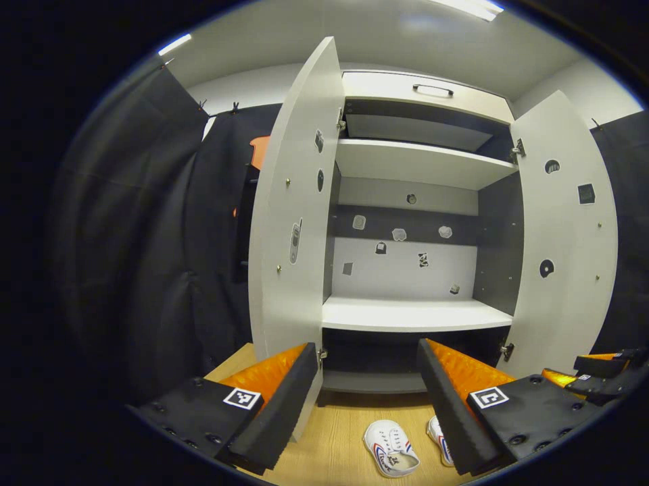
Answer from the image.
* **the open shoe cabinet at (412,314) z-depth (centimetres):** 47
* **the spot at (278,317) camera range (centimetres):** 22
* **depth to the spot at (275,280) (centimetres):** 21
* **the spot at (401,96) vs the spot at (305,187) depth delta (centimetres):** 16
